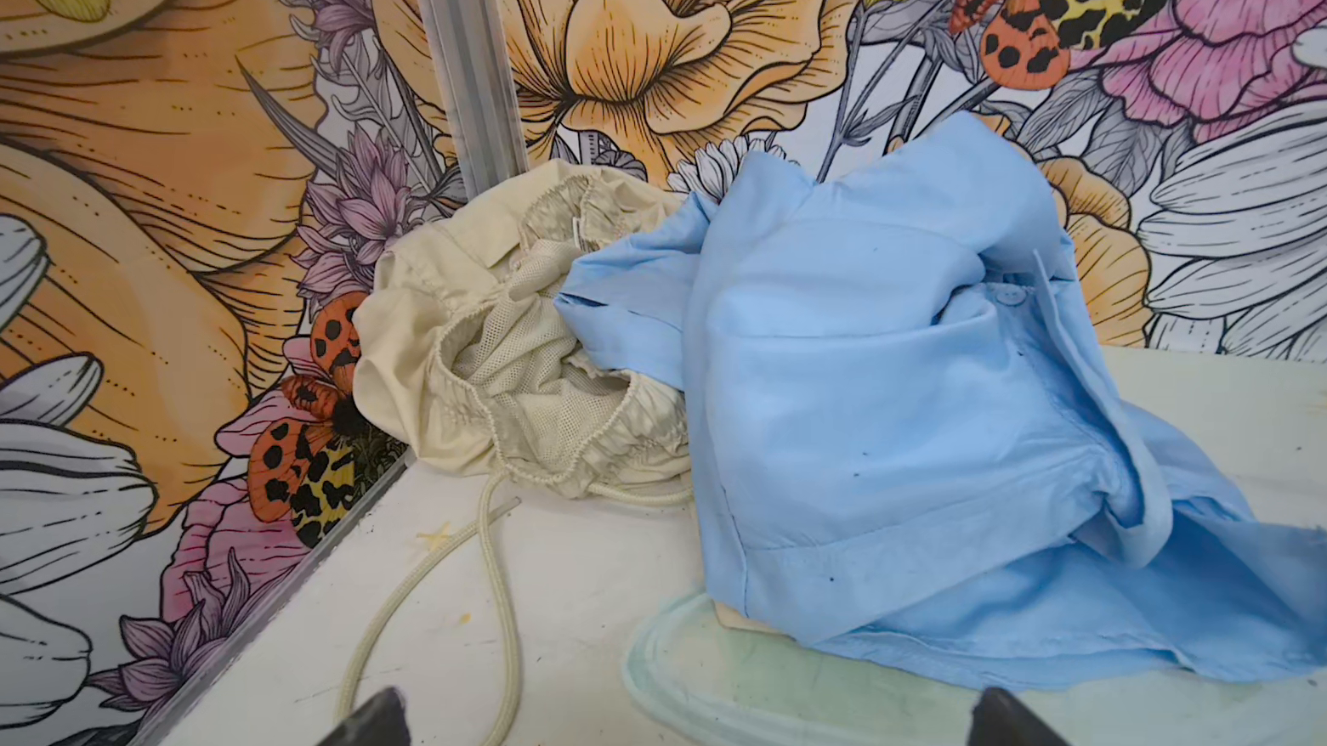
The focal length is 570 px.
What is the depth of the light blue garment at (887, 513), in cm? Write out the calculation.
Actual size ≈ 17.5 cm
Endpoints: (750, 622), (1099, 346)
Apparent size = √((1099 − 750)² + (622 − 346)²) = 445 px
Distance = focal length × actual size / apparent size = 570 × 17.5 / 445 = 22.4 cm
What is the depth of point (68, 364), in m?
0.227
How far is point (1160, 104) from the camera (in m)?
0.348
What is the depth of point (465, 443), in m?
0.315
